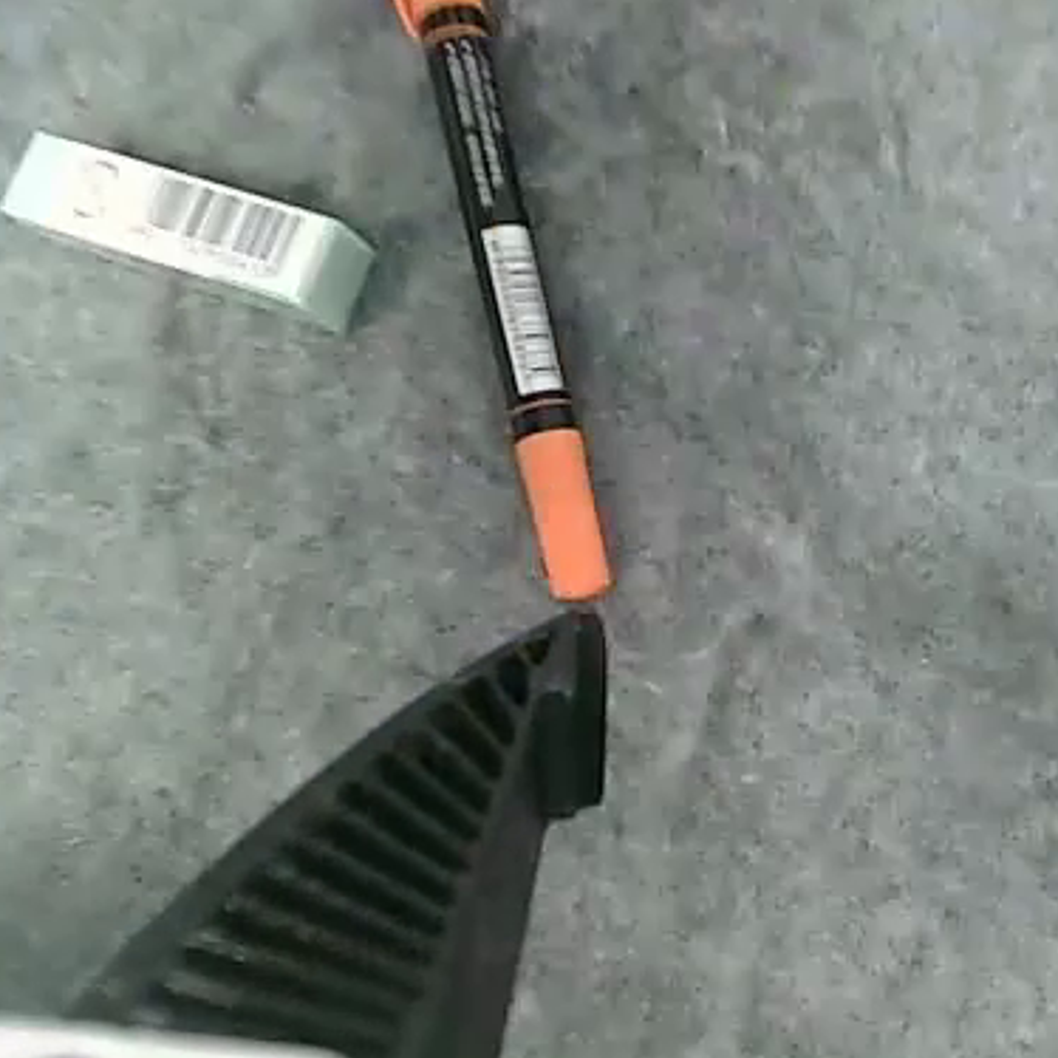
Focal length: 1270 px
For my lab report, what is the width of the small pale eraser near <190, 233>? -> 1.5 cm
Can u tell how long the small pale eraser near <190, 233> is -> 6.2 cm
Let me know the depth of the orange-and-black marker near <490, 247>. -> 20.6 cm
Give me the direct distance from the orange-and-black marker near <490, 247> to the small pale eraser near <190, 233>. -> 4.9 cm
